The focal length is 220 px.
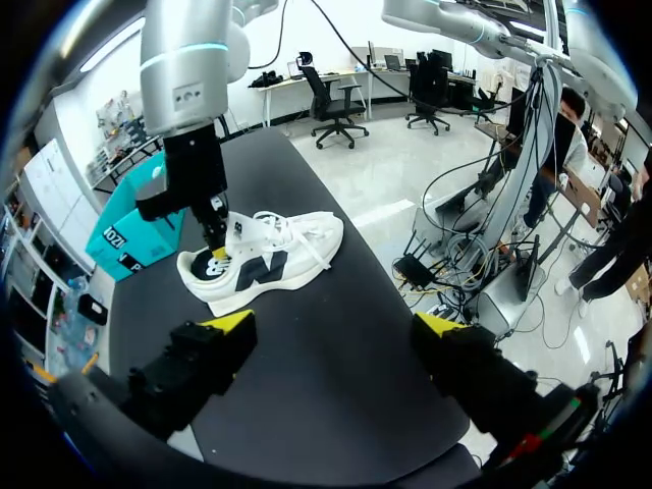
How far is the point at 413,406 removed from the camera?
0.21 meters

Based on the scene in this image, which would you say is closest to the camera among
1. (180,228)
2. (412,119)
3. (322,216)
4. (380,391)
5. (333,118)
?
(380,391)

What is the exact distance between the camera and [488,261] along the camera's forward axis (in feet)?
2.60

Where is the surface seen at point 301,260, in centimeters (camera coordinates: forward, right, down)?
(32.7, -4.4, 3.1)

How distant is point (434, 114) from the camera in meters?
2.66

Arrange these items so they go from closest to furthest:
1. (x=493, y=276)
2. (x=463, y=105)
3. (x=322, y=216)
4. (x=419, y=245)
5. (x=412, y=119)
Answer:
(x=322, y=216), (x=493, y=276), (x=419, y=245), (x=412, y=119), (x=463, y=105)

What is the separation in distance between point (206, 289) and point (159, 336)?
198 millimetres

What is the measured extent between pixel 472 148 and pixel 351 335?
2.85m

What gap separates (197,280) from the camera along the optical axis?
0.910 feet

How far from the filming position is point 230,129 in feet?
8.80

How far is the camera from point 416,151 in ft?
6.71

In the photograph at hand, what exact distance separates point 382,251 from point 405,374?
0.94 m

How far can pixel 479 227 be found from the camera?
97.9 cm

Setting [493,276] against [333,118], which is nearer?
[493,276]

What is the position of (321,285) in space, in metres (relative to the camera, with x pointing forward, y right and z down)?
(0.352, -0.014, 0.076)

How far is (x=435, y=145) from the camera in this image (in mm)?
2128

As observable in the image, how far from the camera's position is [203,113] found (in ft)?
0.47

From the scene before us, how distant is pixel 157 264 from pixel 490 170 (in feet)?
5.16

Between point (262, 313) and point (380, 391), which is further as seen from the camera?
point (262, 313)

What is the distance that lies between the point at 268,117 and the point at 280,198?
2523 mm

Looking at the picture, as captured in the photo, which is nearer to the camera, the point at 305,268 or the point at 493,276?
the point at 305,268

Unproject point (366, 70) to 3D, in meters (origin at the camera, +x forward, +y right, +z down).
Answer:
(2.221, 0.494, -2.299)
